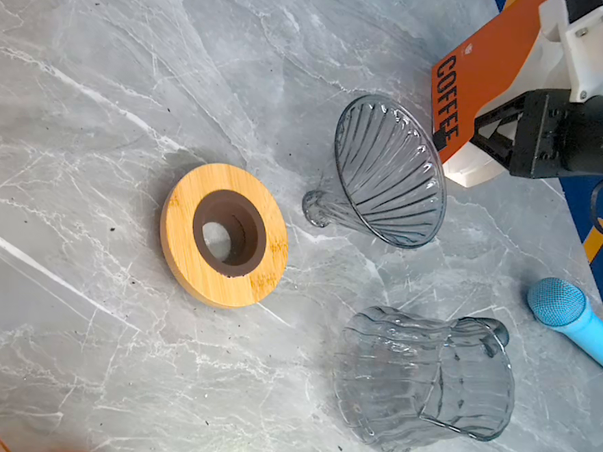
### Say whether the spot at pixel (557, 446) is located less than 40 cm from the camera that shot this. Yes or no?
No

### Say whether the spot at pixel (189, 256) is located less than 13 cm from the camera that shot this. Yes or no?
No

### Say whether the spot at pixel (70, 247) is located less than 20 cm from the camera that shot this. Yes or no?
No

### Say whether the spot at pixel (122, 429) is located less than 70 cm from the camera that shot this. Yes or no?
Yes

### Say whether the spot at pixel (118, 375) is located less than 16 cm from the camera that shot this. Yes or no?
No

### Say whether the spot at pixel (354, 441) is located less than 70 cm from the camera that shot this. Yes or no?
Yes

